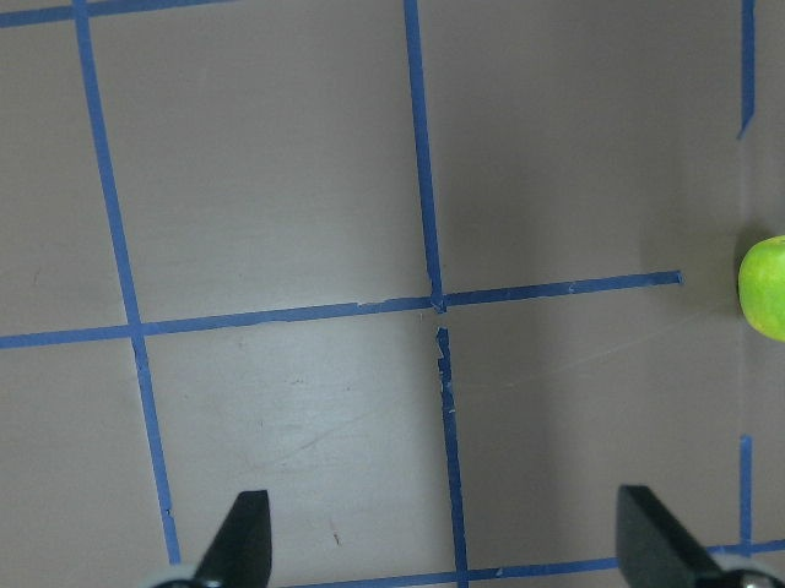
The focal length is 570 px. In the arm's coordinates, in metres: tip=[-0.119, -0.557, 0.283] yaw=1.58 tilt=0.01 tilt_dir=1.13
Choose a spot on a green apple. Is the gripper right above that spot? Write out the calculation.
Green apple: at (762, 272)
Going straight down, the gripper lands at: (412, 325)
Offset right in the image ≈ 0.248 m
Offset up in the image ≈ 0.040 m
Image right, in the arm's axes = (cos(yaw), sin(yaw)) = (cos(1.58), sin(1.58)) = (-0.009, 1.000)
Image up, in the arm's axes = (-sin(yaw), cos(yaw)) = (-1.000, -0.009)
Move = offset right × image right + offset up × image up = 0.248 × (-0.009, 1.000) + 0.040 × (-1.000, -0.009) = (-0.042, 0.248) m
Target = tip + move = (-0.119, -0.557) + (-0.042, 0.248) = (-0.161, -0.309) m
Distance to move = √((-0.042)² + 0.248²) = 0.252 m
Lined up (within 0.02 m)? 0.252 ≥ 0.02, so no
